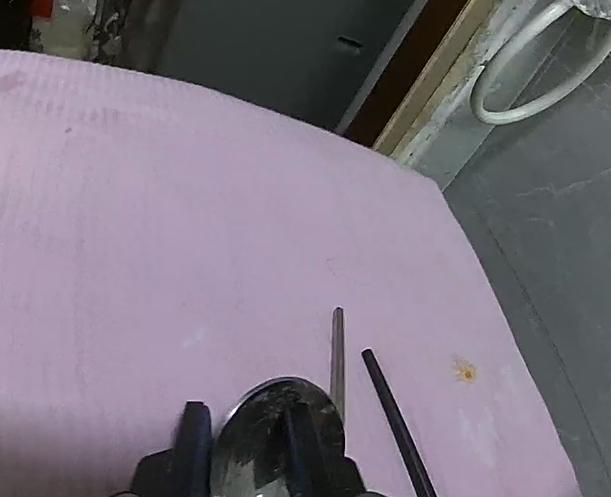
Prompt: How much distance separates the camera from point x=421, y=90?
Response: ~70.3 centimeters

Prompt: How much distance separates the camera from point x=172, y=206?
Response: ~16.5 centimeters

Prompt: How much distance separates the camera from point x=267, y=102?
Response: ~102.4 centimeters

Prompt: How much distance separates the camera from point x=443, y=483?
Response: ~14.6 centimeters

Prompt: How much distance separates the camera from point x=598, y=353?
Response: ~53.1 centimeters

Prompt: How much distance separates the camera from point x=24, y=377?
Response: ~9.9 centimeters

